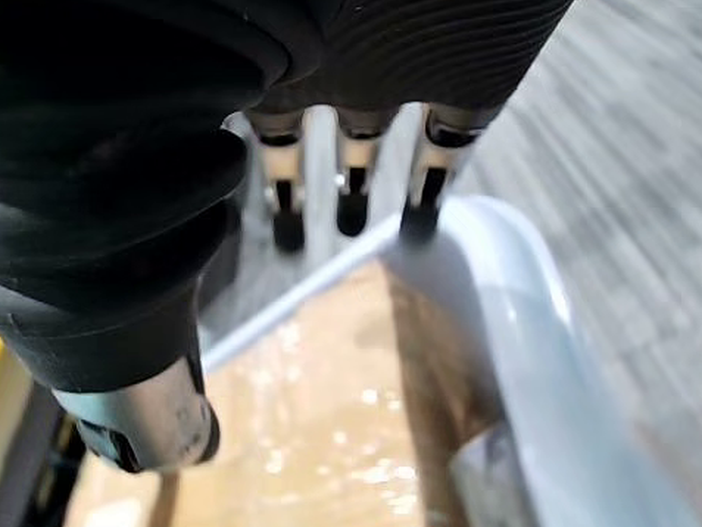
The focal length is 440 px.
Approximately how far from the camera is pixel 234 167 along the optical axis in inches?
2.44

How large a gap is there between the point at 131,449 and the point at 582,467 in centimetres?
13.6

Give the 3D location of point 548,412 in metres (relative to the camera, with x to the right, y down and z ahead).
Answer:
(0.066, 0.051, 0.157)

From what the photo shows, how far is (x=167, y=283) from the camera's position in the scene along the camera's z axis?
59 millimetres

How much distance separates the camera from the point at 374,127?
0.116m

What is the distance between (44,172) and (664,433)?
0.669 meters

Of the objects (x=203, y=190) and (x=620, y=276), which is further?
(x=620, y=276)

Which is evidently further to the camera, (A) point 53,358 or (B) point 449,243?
(B) point 449,243

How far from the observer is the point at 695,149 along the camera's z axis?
71.6 centimetres

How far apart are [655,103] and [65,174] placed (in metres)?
0.945

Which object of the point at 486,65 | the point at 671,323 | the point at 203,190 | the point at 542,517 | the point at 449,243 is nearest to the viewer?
the point at 203,190

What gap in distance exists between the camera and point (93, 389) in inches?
2.42

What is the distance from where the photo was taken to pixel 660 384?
57.8 centimetres

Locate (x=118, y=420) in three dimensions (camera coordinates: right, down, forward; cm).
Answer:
(-3.7, 2.5, 6.6)

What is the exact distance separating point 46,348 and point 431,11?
71 mm

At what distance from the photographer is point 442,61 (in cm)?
7.9

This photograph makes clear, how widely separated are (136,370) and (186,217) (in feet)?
0.083

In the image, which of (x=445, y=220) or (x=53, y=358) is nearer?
(x=53, y=358)

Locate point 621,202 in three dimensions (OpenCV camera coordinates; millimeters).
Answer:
(406, -90, 745)

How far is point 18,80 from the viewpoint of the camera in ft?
0.116

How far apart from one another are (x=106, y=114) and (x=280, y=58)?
1.08 inches

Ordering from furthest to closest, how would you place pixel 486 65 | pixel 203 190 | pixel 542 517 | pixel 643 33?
pixel 643 33 > pixel 542 517 > pixel 486 65 > pixel 203 190

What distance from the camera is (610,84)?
0.876 metres
